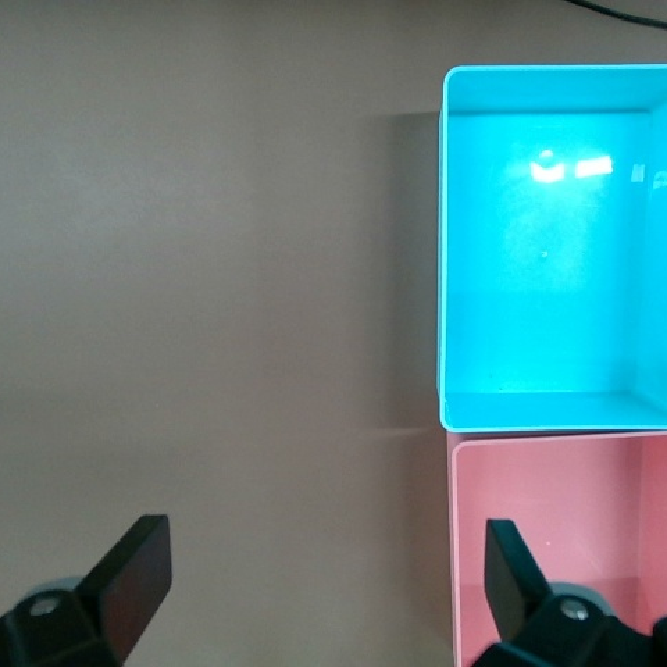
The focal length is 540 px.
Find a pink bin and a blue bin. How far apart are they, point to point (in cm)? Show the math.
Pink bin: at (606, 507), depth ~ 61.1 cm
Blue bin: at (578, 188), depth ~ 56.3 cm
Offset in the image plane ~ 35.6 cm
Depth offset = 61.1 - 56.3 = 4.8 cm
Distance = sqrt(offset in the image plane**2 + depth offset**2) = sqrt(35.6**2 + 4.8**2) = 35.9 cm
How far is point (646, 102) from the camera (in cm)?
52.6
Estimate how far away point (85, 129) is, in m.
0.556
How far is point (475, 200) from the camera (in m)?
0.566
